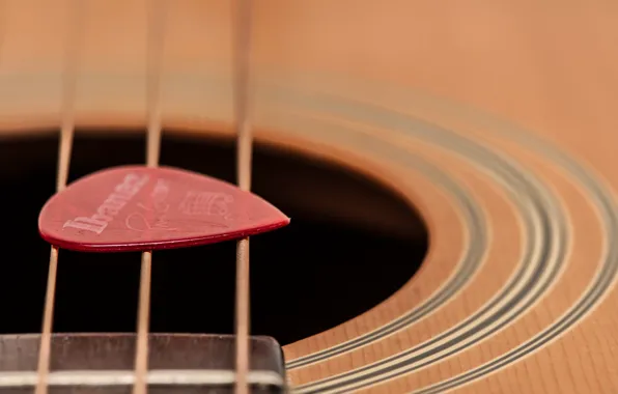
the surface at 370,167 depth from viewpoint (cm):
21.5
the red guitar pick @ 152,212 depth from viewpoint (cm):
19.1
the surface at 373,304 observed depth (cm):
18.5
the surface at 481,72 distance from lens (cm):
24.4
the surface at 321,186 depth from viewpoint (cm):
21.5
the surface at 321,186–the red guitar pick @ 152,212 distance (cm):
3.2
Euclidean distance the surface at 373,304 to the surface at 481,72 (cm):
6.9
